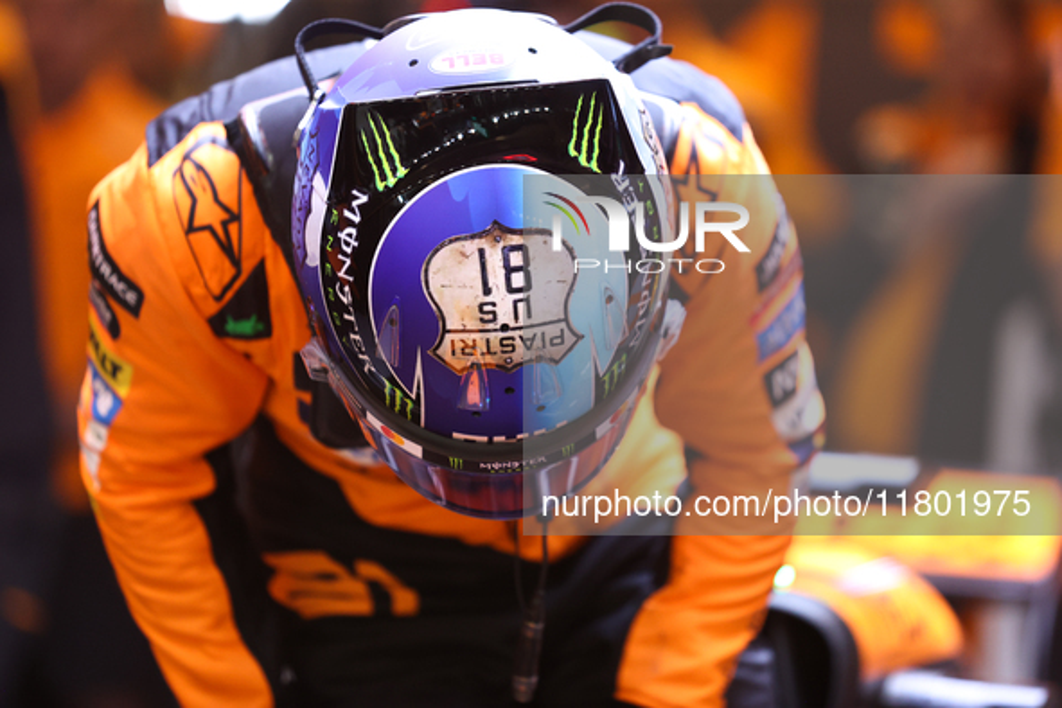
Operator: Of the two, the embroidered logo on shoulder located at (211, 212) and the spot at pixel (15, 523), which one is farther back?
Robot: The spot at pixel (15, 523)
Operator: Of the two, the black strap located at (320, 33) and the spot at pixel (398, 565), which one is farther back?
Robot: The spot at pixel (398, 565)
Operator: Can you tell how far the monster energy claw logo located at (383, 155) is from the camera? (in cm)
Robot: 101.8 cm
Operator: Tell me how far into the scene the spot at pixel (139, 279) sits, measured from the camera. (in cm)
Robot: 113.7 cm
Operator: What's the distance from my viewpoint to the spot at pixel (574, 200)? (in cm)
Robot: 101.2 cm
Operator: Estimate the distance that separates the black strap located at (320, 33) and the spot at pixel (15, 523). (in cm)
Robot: 67.0 cm
